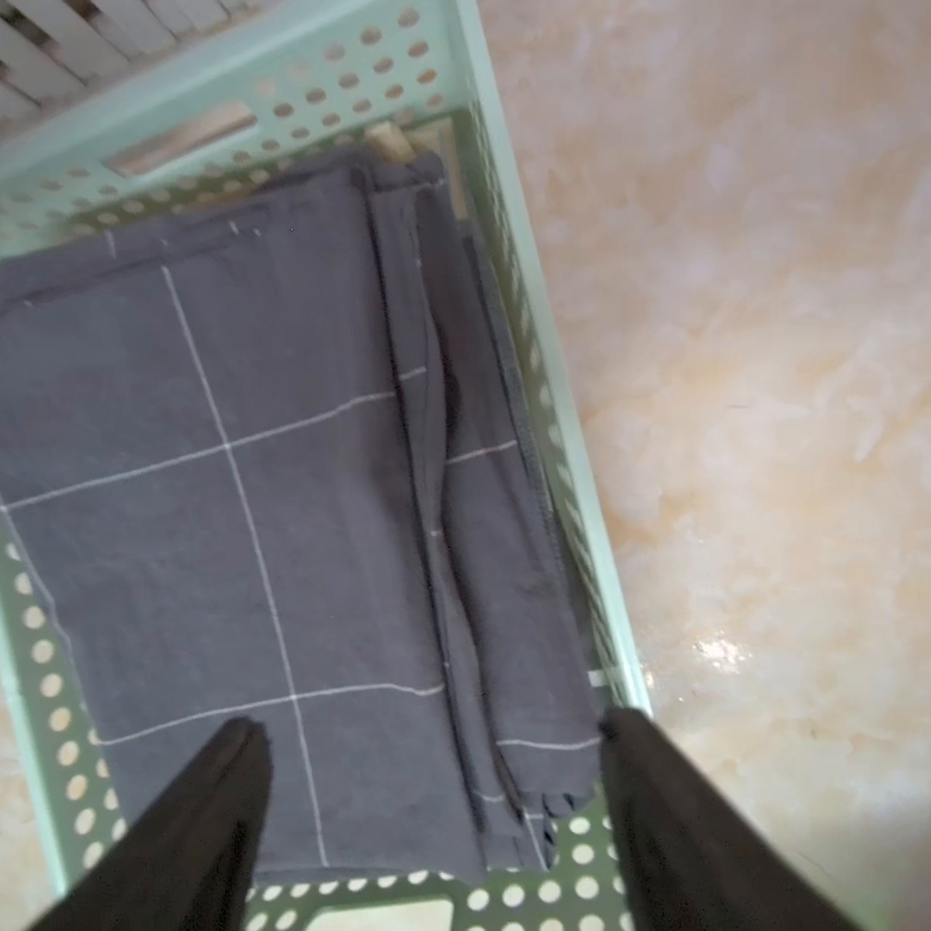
Find the gripper displacement, left-right and up-down in the camera view, that aligns it with the mint-green basket at <327, 66>. Answer in cm. No need to be exact. Reply in plain English.
Approximately 4 cm left and 13 cm up.
Depth reading at the mint-green basket at <327, 66> in cm? No need to be exact. Reply in plain English.
Roughly 20 cm.
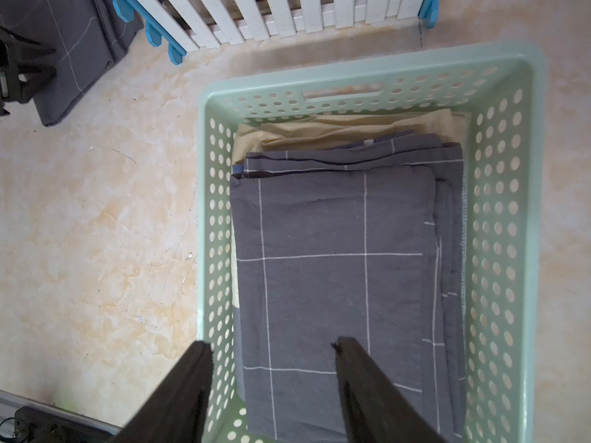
Find the gripper displacement, left-right and up-down in the camera view, that aligns it with the mint-green basket at <486, 80>. Answer in cm. No need to be exact. Reply in plain English.
Approximately 17 cm right and 9 cm up.
Depth reading at the mint-green basket at <486, 80> in cm? No need to be exact. Reply in plain English.
Roughly 19 cm.
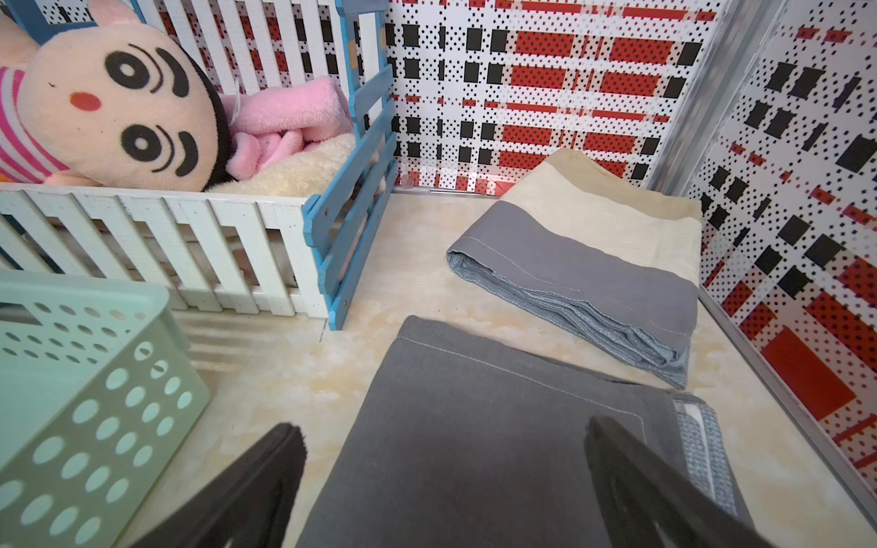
Find the gripper displacement, left-right and up-down in the camera view, that aligns it with the plush doll at <114, 115>. Answer in cm. No need to be exact. Reply in plain English.
Approximately 22 cm left and 8 cm up.
Depth reading at the crib at <266, 293> in cm? No need to be exact. Reply in plain English.
Roughly 25 cm.
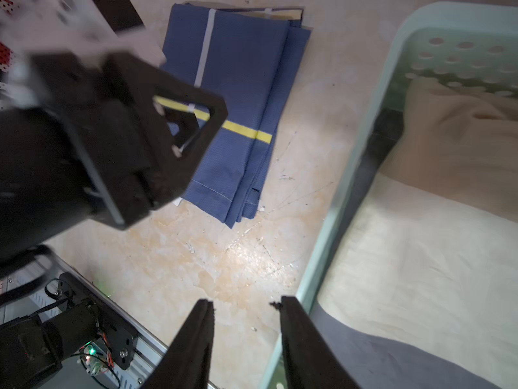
Find the gripper displacement, left-right and up-down in the camera view, that aligns it with the mint-green basket at <485, 47>. Answer in cm. No need to be exact. Reply in plain English.
Approximately 14 cm right and 10 cm up.
Depth reading at the mint-green basket at <485, 47> in cm? No need to be exact. Reply in plain English.
Roughly 12 cm.
